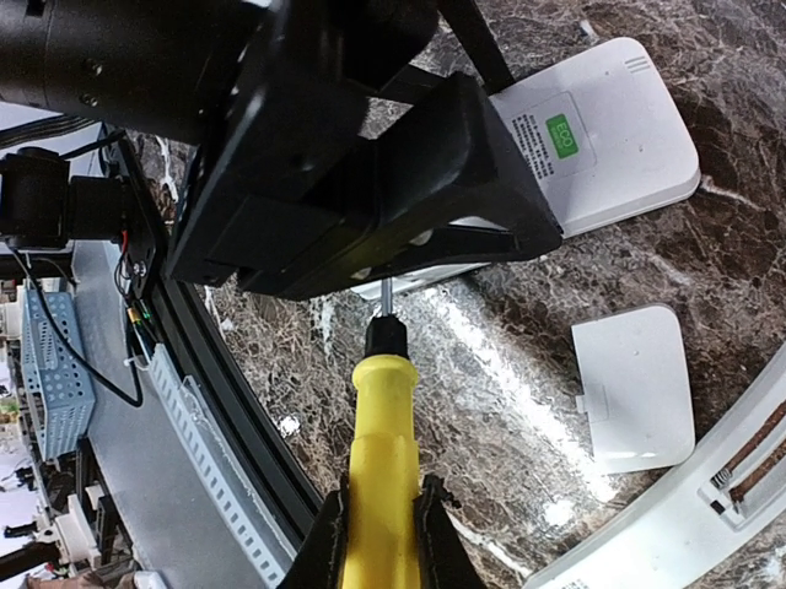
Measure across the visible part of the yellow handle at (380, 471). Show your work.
Real size ≈ 1.6 cm
Opposite edges: (350, 471), (418, 471)
Apparent size = 418 - 350 = 68 px
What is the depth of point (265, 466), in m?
0.250
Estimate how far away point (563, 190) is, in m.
0.113
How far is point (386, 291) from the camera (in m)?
0.148
